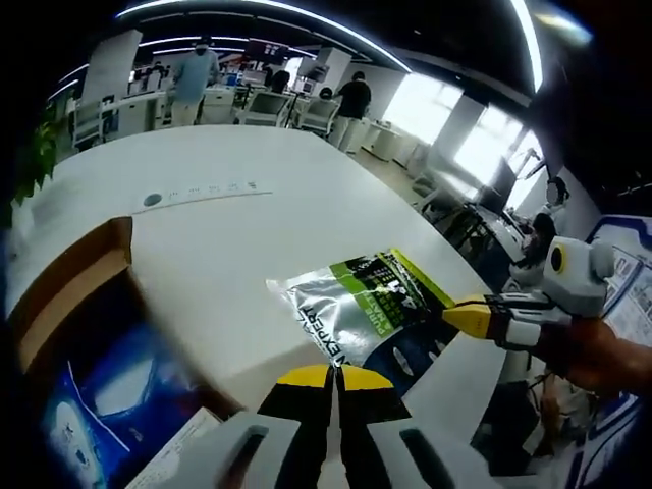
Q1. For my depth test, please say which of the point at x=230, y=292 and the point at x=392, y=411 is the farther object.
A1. From the camera's viewpoint, the farther of the point at x=230, y=292 and the point at x=392, y=411 is the point at x=230, y=292.

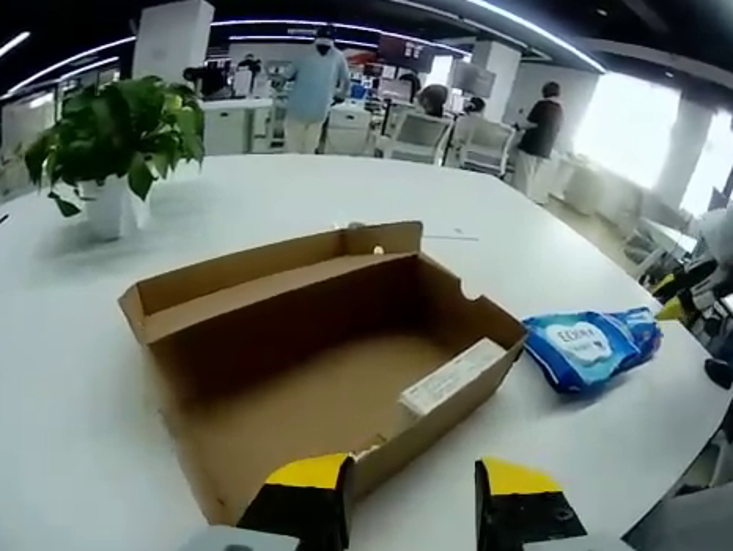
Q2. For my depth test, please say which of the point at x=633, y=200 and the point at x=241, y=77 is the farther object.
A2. From the camera's viewpoint, the farther of the point at x=633, y=200 and the point at x=241, y=77 is the point at x=241, y=77.

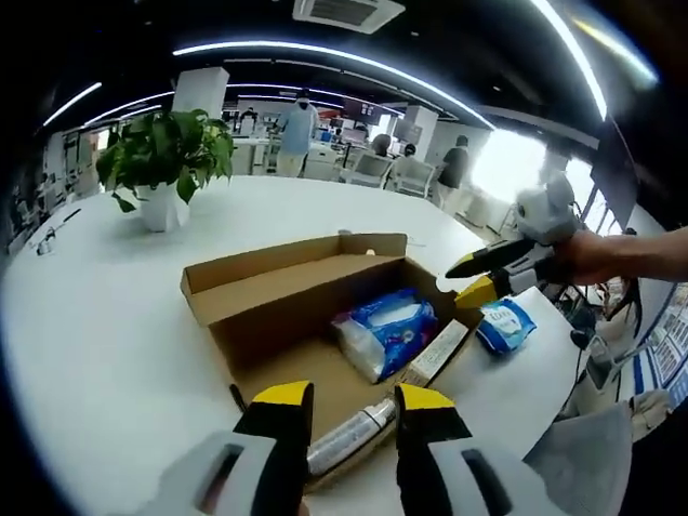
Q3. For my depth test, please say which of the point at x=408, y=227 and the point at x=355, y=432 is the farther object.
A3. From the camera's viewpoint, the farther of the point at x=408, y=227 and the point at x=355, y=432 is the point at x=408, y=227.

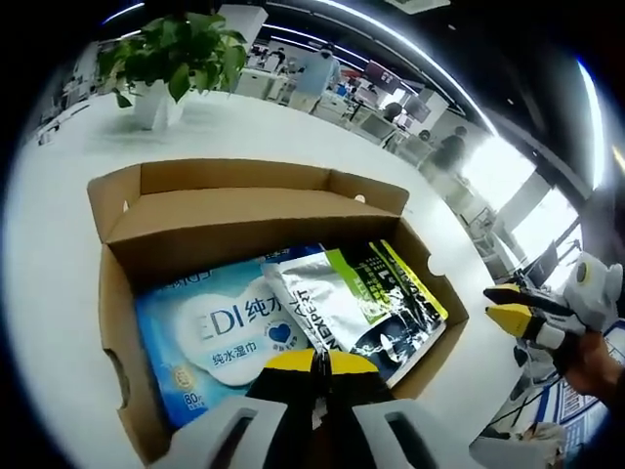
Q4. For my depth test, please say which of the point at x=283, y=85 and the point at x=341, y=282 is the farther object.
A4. From the camera's viewpoint, the farther of the point at x=283, y=85 and the point at x=341, y=282 is the point at x=283, y=85.

